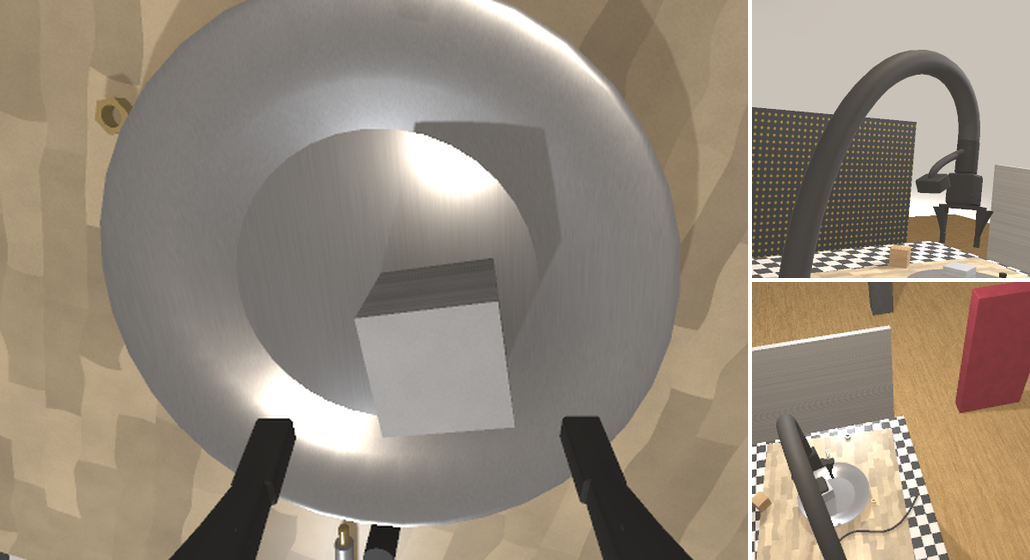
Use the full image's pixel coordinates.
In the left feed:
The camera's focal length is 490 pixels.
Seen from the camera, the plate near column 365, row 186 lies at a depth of 0.19 meters.
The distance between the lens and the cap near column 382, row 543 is 0.23 meters.
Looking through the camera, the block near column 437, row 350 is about 0.16 meters away.
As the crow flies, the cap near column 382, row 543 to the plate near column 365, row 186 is 0.17 meters.
